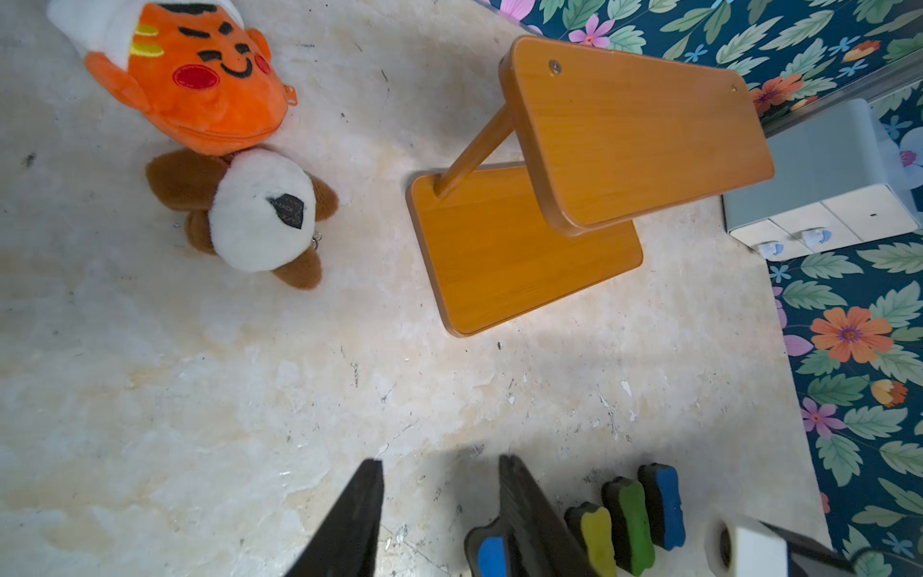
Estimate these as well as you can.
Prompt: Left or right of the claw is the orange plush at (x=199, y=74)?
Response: left

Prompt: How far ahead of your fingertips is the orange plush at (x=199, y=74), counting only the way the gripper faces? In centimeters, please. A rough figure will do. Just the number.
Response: 14

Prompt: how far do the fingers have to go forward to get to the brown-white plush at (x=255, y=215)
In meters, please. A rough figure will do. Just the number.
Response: 0.13

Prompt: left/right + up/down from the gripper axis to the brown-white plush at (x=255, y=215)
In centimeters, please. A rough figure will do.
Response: left: 11, up: 4

